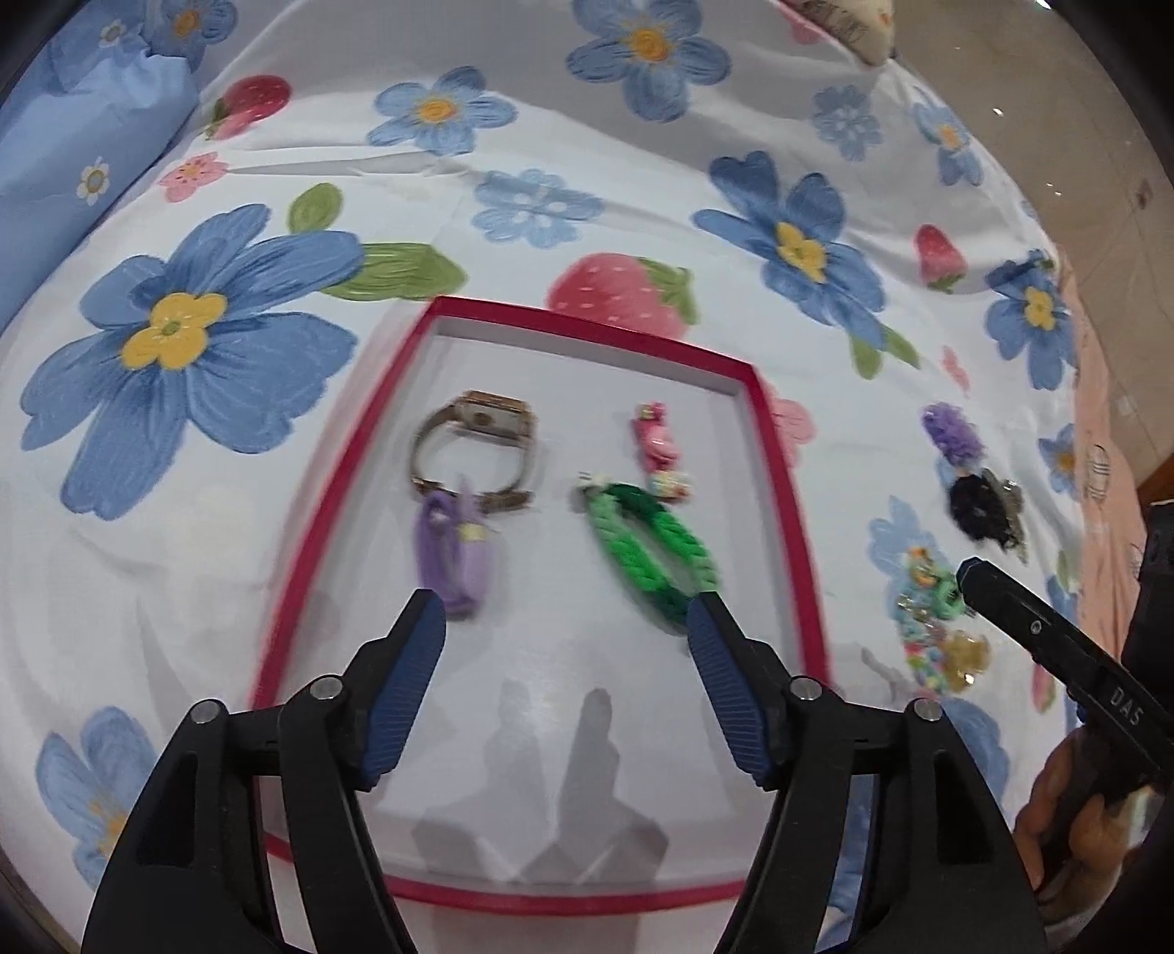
**Depth reading at the pink clip at pixel (658, 448)?**
23.7 cm

**How far is the red-rimmed white tray at pixel (564, 776) from me, looking through this camera?**
14.3 cm

**The length of the purple scrunchie at pixel (454, 561) is what?**
5.0 cm

